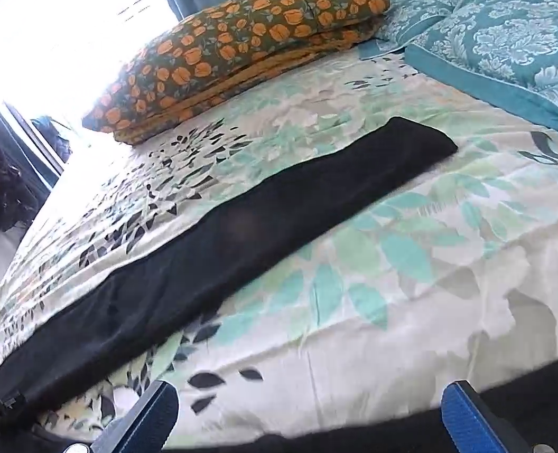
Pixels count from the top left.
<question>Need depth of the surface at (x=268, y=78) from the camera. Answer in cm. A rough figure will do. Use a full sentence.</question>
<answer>In this image, the depth of the surface at (x=268, y=78) is roughly 92 cm.</answer>
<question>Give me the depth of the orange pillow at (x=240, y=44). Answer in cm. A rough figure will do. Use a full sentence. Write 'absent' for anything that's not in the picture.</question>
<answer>The camera sees the orange pillow at (x=240, y=44) at a depth of 80 cm.</answer>
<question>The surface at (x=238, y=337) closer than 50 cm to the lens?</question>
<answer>Yes.</answer>
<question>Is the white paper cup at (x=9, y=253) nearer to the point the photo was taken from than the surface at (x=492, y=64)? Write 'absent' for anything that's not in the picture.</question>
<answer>absent</answer>
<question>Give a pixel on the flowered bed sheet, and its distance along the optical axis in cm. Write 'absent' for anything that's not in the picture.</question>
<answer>(x=409, y=256), 26 cm</answer>
